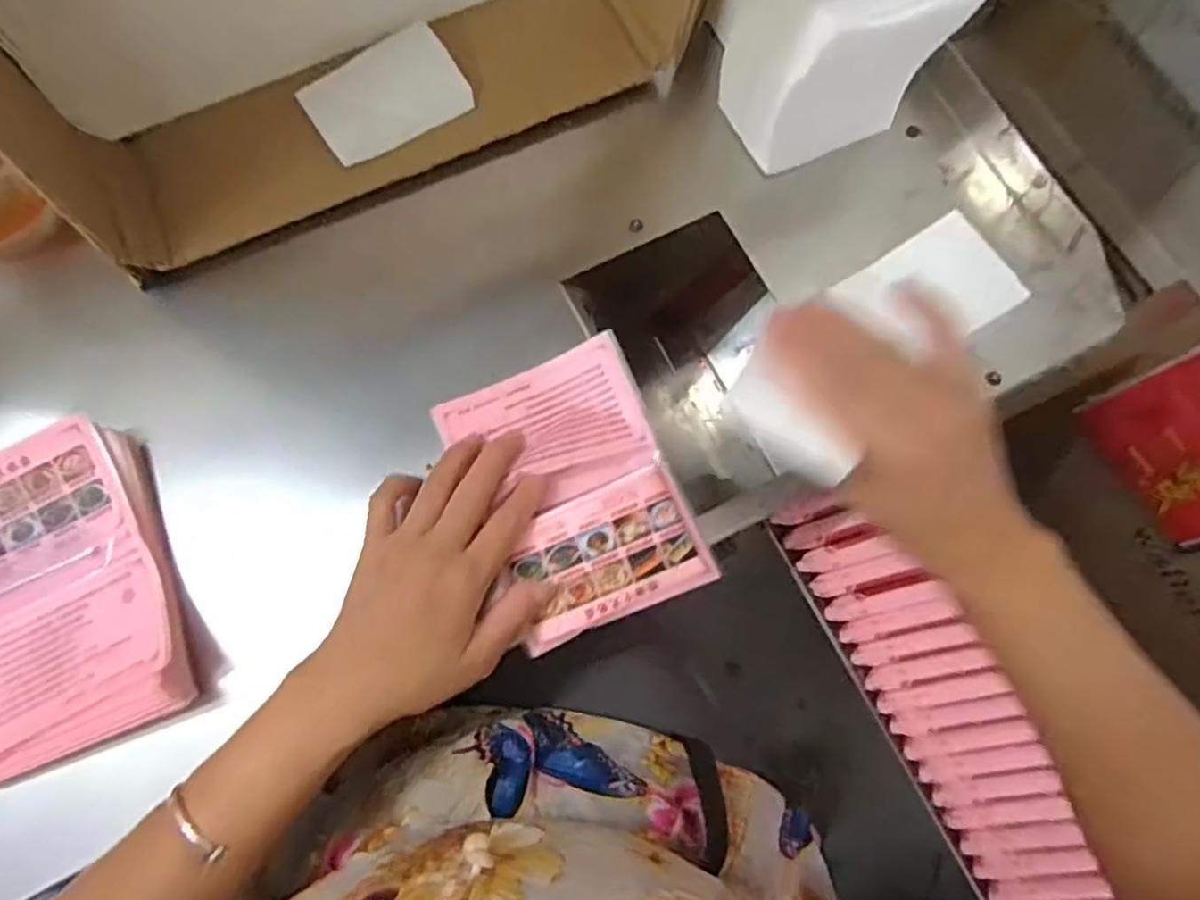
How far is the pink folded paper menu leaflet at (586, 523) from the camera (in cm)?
41.7
